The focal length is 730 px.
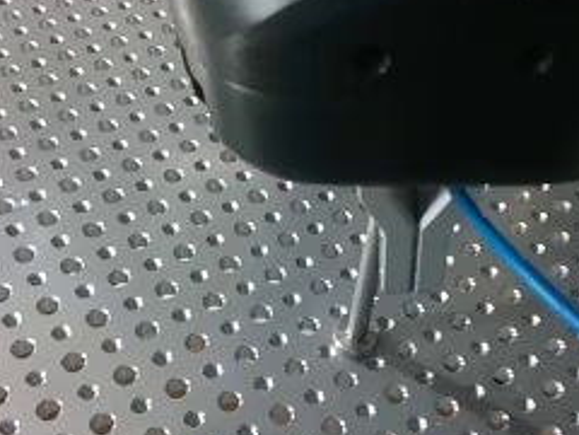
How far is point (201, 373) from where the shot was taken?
28.3 cm

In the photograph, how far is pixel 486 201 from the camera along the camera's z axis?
34.4cm

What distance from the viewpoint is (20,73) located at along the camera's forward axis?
0.383 meters

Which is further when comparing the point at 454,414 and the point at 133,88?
the point at 133,88

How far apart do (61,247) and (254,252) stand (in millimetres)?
81

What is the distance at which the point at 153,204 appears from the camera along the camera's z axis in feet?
1.101

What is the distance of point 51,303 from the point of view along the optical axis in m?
0.303

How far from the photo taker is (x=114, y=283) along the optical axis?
31.3cm

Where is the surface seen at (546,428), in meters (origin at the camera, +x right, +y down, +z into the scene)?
(0.099, 0.081, 0.273)

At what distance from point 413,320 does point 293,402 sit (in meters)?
0.062

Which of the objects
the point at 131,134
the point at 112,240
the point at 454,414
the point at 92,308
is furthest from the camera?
the point at 131,134

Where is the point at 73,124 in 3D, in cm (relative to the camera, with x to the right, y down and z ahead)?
(-10.2, -4.4, 36.3)

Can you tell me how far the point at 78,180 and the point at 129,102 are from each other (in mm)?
57

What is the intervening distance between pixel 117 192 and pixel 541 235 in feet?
0.640

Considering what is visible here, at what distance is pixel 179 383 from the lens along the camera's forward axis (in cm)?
28.2

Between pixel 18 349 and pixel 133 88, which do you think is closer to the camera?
pixel 18 349

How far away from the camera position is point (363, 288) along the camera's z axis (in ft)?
0.862

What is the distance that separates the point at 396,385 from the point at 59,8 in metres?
0.279

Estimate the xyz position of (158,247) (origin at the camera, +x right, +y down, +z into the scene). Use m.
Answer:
(-0.056, 0.013, 0.319)

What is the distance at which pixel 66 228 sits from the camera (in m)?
0.324

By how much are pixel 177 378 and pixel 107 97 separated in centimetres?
15.9

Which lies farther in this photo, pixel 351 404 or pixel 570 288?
pixel 570 288

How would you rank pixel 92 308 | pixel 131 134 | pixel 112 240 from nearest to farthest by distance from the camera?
pixel 92 308
pixel 112 240
pixel 131 134
